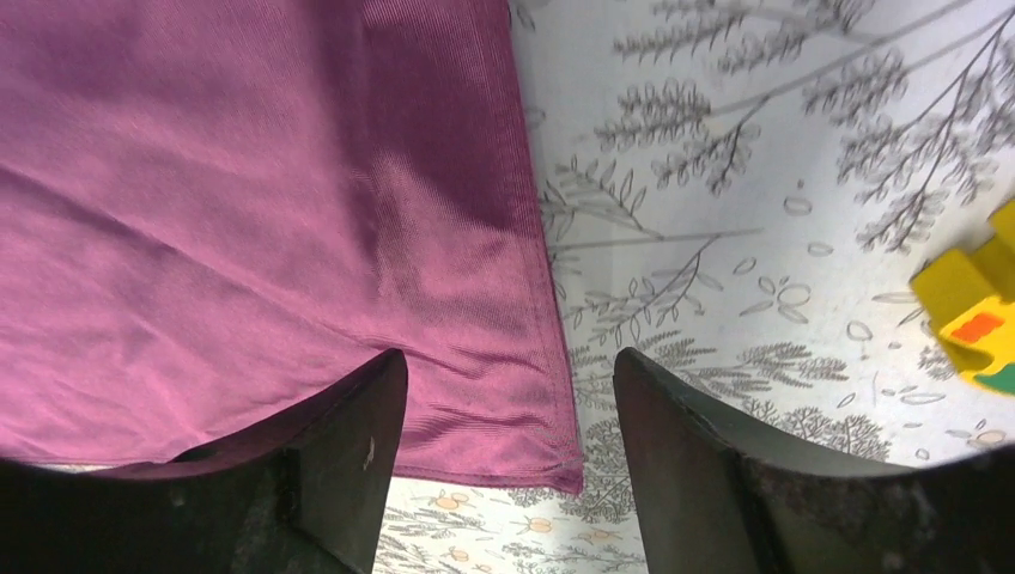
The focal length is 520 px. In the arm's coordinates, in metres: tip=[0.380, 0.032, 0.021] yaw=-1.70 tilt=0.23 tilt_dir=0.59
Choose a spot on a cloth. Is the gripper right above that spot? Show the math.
Cloth: pixel (269, 214)
Going straight down, the gripper lands at: (517, 320)
Offset right in the picture ≈ -0.074 m
Offset up in the picture ≈ 0.032 m
Picture right, in the arm's axes = (cos(yaw), sin(yaw)) = (cos(-1.70), sin(-1.70)) = (-0.129, -0.992)
Picture up, in the arm's axes = (-sin(yaw), cos(yaw)) = (0.992, -0.129)
Move = offset right × picture right + offset up × picture up = -0.074 × (-0.129, -0.992) + 0.032 × (0.992, -0.129) = (0.041, 0.069) m
New position = tip + move = (0.380, 0.032) + (0.041, 0.069) = (0.421, 0.101) m
Length of the move = √(0.041² + 0.069²) = 0.080 m
Lined up (within 0.02 m)? 0.080 ≥ 0.02, so no
